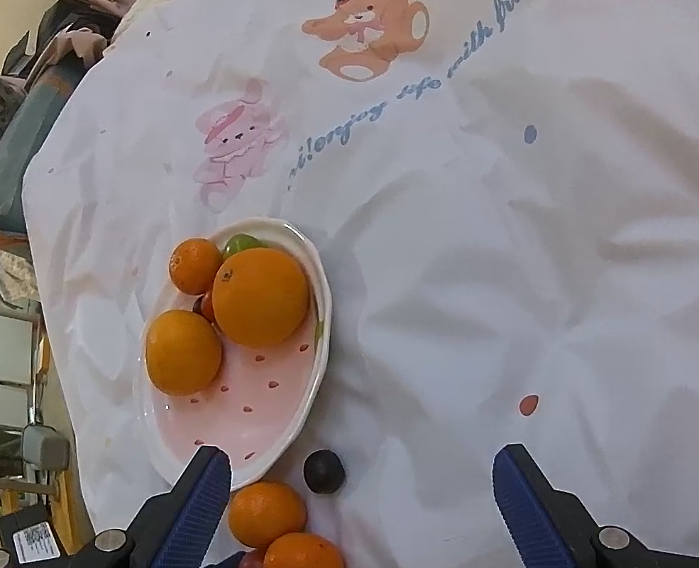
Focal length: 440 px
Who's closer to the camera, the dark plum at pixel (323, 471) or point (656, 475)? point (656, 475)
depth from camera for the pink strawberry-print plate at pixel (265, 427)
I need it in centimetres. roughly 26.4 cm
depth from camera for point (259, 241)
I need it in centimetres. roughly 30.4 cm
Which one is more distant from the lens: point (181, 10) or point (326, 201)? point (181, 10)
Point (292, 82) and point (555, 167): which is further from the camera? point (292, 82)
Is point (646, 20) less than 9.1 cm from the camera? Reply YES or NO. NO
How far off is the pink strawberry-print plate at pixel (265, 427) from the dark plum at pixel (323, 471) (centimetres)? roughly 6.0 cm
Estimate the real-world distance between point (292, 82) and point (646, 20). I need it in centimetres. roughly 28.1 cm
